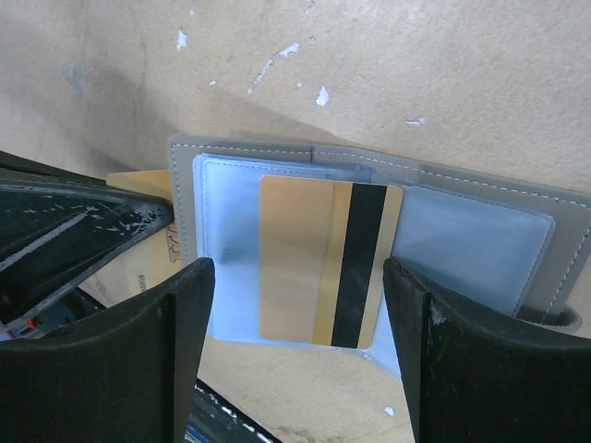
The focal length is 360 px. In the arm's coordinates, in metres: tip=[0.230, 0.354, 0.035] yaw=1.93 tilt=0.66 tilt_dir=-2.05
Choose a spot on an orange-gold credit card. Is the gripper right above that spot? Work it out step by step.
Orange-gold credit card: pixel (327, 231)
Spot straight below the gripper: (302, 261)
Offset right in the image: about 0.010 m
Offset up in the image: about 0.015 m
Image right, in the arm's axes = (cos(yaw), sin(yaw)) = (cos(1.93), sin(1.93)) = (-0.352, 0.936)
Image up, in the arm's axes = (-sin(yaw), cos(yaw)) = (-0.936, -0.352)
Move = offset right * image right + offset up * image up = 0.010 * (-0.352, 0.936) + 0.015 * (-0.936, -0.352) = (-0.018, 0.004) m
New position = tip + move = (0.230, 0.354) + (-0.018, 0.004) = (0.212, 0.358) m
Distance to move = sqrt((-0.018)^2 + 0.004^2) = 0.018 m
Lined up (within 0.02 m)? 0.018 < 0.02, so yes
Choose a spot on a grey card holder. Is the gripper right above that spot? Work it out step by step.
Grey card holder: pixel (559, 269)
Spot straight below the gripper: (302, 261)
Offset right in the image: about 0.091 m
Offset up in the image: about 0.010 m (measured in the arm's xy plane; from this camera angle, the point appears below the landing spot)
Image right, in the arm's axes = (cos(yaw), sin(yaw)) = (cos(1.93), sin(1.93)) = (-0.352, 0.936)
Image up, in the arm's axes = (-sin(yaw), cos(yaw)) = (-0.936, -0.352)
Move = offset right * image right + offset up * image up = 0.091 * (-0.352, 0.936) + 0.010 * (-0.936, -0.352) = (-0.041, 0.082) m
New position = tip + move = (0.230, 0.354) + (-0.041, 0.082) = (0.189, 0.436) m
Distance to move = sqrt((-0.041)^2 + 0.082^2) = 0.092 m
Lined up (within 0.02 m)? 0.092 >= 0.02, so no
